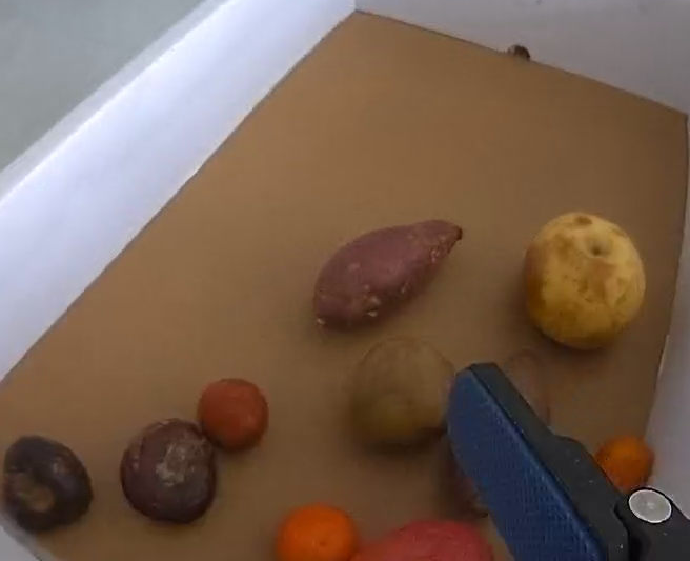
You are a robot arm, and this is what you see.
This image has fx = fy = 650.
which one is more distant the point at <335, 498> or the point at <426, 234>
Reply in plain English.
The point at <426, 234> is more distant.

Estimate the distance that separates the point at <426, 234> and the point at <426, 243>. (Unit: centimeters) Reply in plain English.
roughly 0.6cm

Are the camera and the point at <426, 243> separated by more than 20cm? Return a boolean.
True

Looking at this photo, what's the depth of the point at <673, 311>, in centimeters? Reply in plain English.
32.8cm.

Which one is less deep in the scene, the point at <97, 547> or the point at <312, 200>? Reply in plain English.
The point at <97, 547>.

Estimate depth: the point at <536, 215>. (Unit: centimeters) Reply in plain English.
Approximately 37.0cm.

